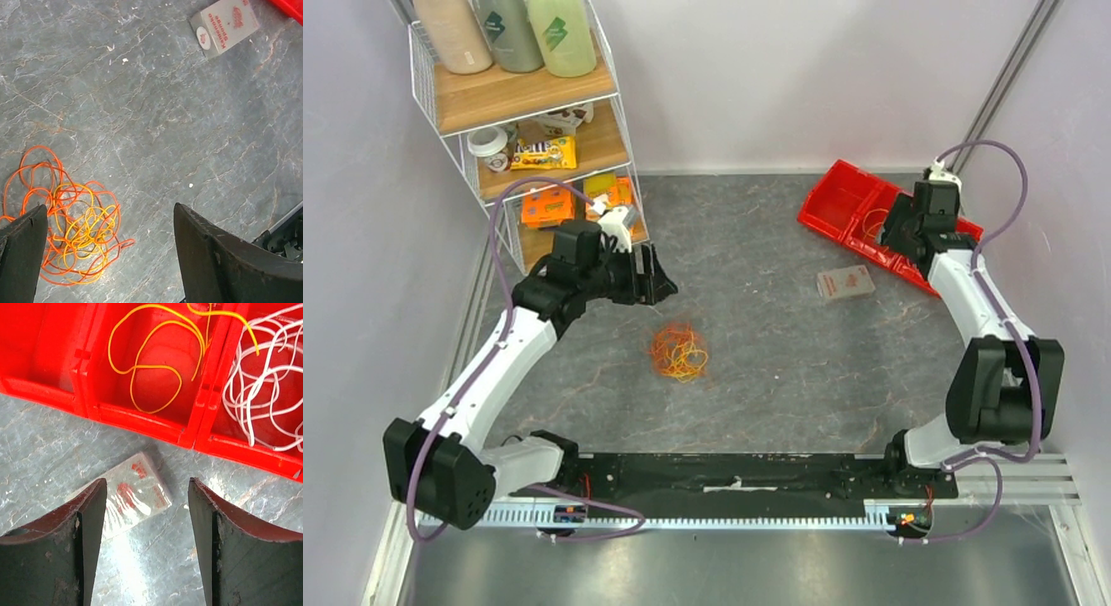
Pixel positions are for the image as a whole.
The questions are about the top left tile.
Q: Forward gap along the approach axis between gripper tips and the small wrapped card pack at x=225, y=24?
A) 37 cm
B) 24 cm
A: A)
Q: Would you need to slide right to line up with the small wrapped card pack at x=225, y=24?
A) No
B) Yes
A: B)
